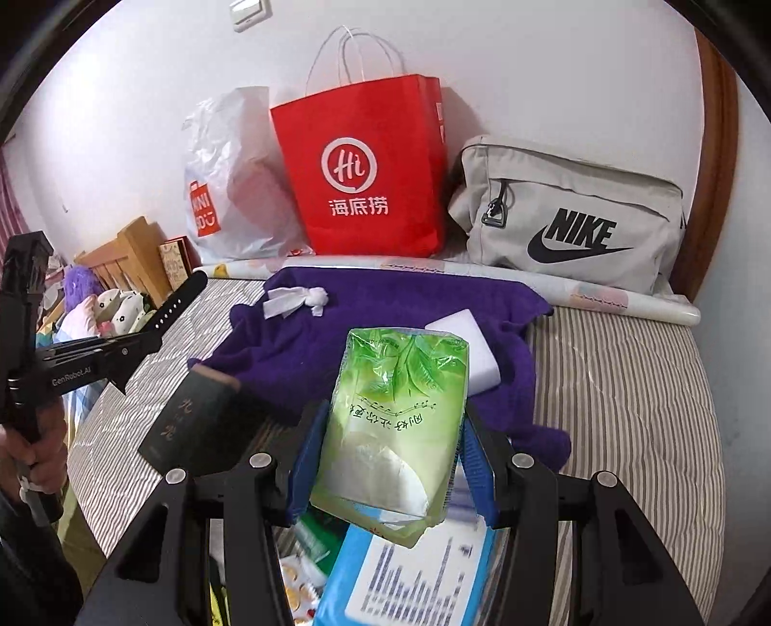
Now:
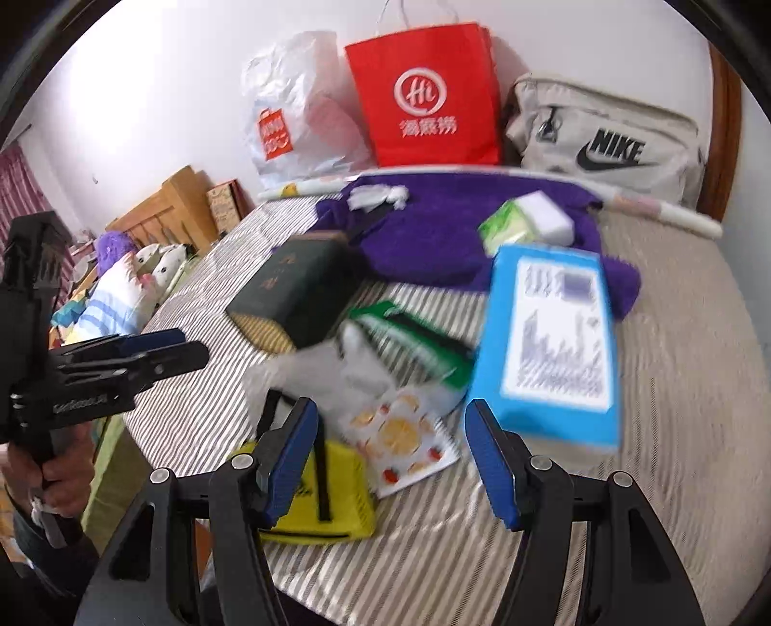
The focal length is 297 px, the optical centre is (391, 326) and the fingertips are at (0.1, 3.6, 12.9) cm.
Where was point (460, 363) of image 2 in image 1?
[334, 548]
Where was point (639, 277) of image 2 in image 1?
[569, 437]
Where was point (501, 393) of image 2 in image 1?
[345, 614]
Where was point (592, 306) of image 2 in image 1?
[475, 526]
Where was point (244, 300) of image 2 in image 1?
[150, 444]
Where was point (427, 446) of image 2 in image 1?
[305, 608]
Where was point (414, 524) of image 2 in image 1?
out of view
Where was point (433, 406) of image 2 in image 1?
[309, 579]
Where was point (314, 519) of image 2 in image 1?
out of view
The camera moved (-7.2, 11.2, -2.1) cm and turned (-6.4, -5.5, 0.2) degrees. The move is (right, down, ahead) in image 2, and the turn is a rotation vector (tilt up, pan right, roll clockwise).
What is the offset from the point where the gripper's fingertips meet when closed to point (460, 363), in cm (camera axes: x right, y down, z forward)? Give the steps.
Match in image 1: (334, 548)
Lens distortion: too large to triangulate
Depth by eye ≈ 21.2 cm
Right of the camera ≈ 5.1 cm
Down from the camera ≈ 2.7 cm
From the fingertips = (right, down, depth) - fingertips = (5.1, 2.7, 21.2) - (0.1, 3.6, 12.9) = (5.0, -0.9, 8.3) cm
Would closing now pinch that exact spot? no
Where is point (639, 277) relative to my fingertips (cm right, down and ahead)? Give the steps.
Match in image 1: (569, 437)
Lens distortion: too large to triangulate
Depth by eye ≈ 19.2 cm
Right of the camera ≈ 22.0 cm
Down from the camera ≈ -4.4 cm
From the fingertips = (right, down, depth) - fingertips = (22.0, -4.4, 19.2) - (0.1, 3.6, 12.9) = (21.9, -8.0, 6.3) cm
Would closing now pinch that exact spot? no
